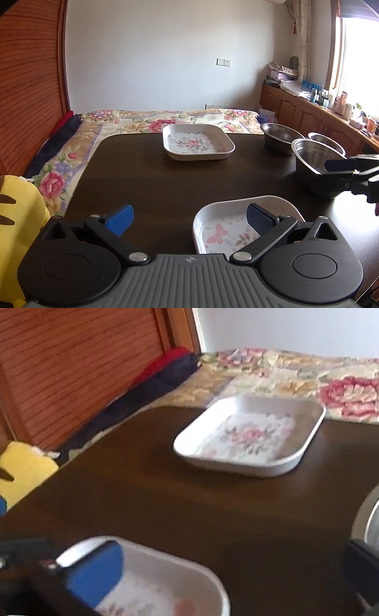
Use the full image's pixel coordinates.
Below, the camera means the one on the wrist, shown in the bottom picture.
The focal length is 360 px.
(1) Find the depth of pixel (21, 464).
Solution: Around 70.2 centimeters.
(2) Find the depth of pixel (45, 459).
Solution: Around 73.6 centimeters.
(3) Find the depth of pixel (198, 468).
Solution: Around 38.4 centimeters.
